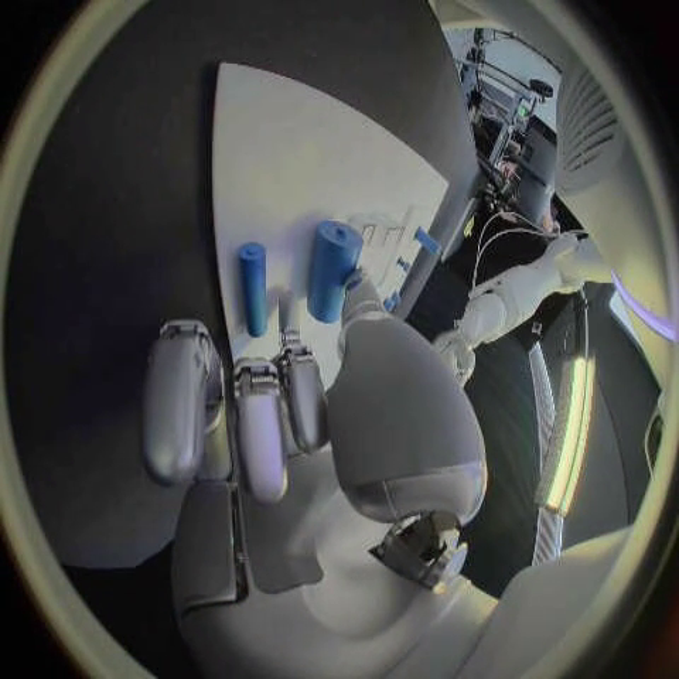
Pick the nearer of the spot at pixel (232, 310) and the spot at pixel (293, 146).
The spot at pixel (293, 146).
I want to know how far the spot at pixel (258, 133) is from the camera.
Approx. 2.4 in.
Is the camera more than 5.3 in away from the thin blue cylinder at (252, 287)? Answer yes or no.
No.
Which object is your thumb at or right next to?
My thumb is at the thicker blue cylinder.
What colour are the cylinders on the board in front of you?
They are blue.
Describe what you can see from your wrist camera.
My grey robotic hand is reaching over a light-coloured board on a dark surface, with blue cylinders and some smaller blue pieces on it. Off to the right are a light-coloured robotic arm, cables and a bright strip of light. The view is framed by the round edge of a wide-angle lens.
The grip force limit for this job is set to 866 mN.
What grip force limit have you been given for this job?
866 mN
